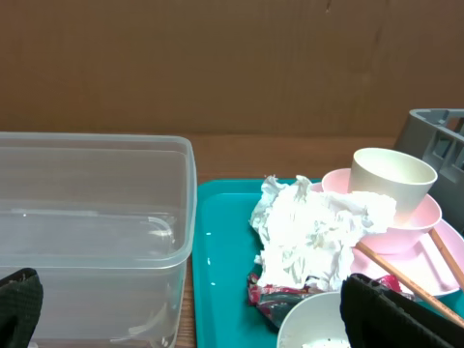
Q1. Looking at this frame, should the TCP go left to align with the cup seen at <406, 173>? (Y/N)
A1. N.

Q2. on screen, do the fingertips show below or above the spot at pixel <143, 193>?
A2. Below.

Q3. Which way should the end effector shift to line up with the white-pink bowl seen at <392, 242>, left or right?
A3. Right.

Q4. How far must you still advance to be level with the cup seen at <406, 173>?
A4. 0.221 meters.

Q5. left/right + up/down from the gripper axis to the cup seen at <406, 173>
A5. 0.222 meters right / 0.069 meters down.

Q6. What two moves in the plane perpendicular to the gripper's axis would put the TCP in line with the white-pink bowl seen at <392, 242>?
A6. 0.194 meters right / 0.119 meters down.

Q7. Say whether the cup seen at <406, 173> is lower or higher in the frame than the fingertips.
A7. Higher.

